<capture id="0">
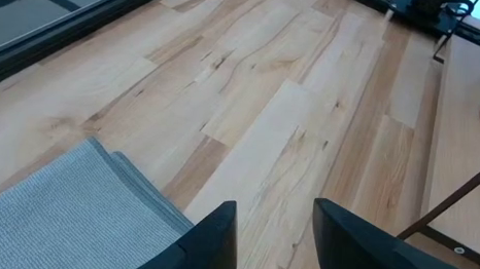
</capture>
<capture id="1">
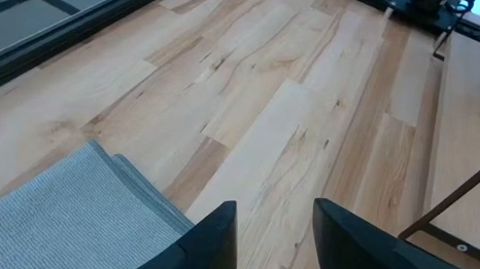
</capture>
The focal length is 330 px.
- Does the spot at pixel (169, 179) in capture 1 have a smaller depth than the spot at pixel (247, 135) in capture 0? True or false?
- True.
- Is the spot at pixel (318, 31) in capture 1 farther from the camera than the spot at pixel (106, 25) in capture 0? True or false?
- True.
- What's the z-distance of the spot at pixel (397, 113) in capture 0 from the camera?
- 18 in.
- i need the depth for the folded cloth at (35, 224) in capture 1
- 9 in.
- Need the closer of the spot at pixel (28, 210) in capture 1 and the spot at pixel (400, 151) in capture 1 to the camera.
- The spot at pixel (28, 210) in capture 1.
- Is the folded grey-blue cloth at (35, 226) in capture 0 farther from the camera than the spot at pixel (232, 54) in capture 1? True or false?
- False.
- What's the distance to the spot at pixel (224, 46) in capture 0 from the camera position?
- 18 in.
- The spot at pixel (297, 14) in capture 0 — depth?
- 22 in.
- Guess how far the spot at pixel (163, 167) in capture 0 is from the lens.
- 12 in.
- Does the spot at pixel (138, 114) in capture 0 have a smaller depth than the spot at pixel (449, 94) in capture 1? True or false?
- True.
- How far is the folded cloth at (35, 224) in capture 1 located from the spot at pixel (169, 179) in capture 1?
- 4 in.
